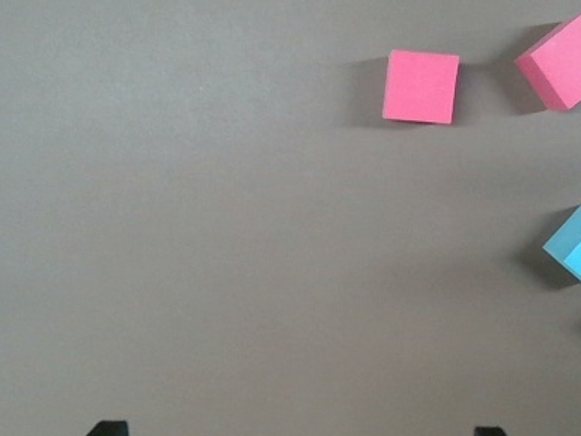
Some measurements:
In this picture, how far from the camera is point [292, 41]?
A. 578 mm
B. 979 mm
A
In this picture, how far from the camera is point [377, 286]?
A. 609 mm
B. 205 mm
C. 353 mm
A
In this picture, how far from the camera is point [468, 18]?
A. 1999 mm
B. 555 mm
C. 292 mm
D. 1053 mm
B
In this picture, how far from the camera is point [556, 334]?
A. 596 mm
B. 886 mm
A
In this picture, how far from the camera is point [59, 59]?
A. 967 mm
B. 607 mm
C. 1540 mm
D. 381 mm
B
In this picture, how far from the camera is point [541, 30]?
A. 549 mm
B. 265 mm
A
